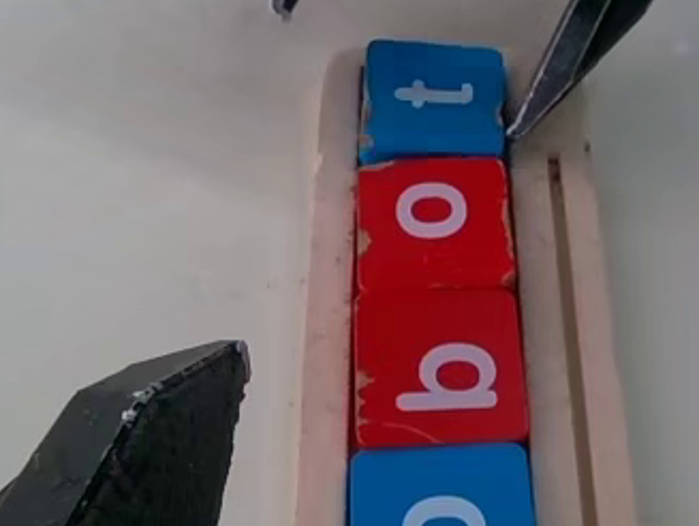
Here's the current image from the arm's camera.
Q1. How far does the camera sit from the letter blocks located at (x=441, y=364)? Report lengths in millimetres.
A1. Somewhere near 154 mm.

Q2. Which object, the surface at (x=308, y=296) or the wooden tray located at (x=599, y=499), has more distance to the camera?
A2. the surface at (x=308, y=296)

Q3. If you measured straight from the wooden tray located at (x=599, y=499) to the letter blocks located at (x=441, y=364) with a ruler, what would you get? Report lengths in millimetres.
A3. Just about 37 mm.

